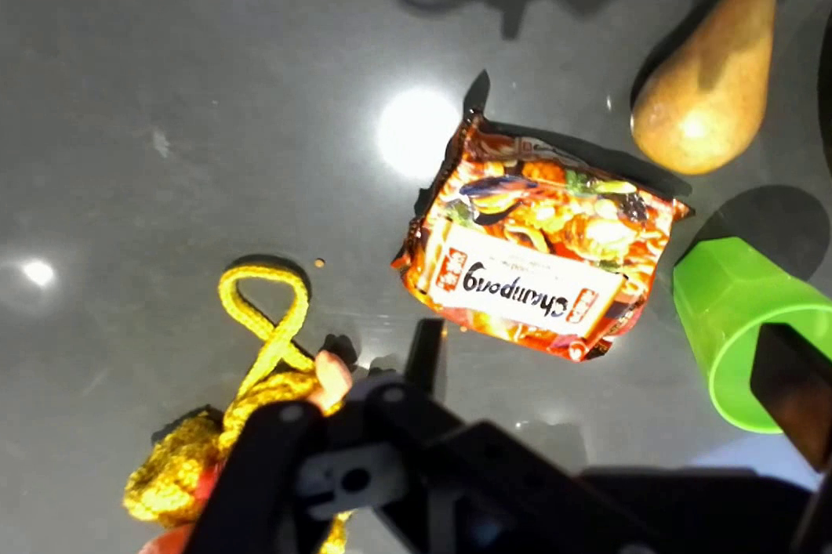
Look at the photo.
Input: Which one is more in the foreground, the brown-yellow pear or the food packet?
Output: The brown-yellow pear.
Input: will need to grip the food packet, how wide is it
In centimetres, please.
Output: Approx. 15.5 cm.
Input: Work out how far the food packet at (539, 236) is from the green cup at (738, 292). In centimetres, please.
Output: Approx. 11.9 cm.
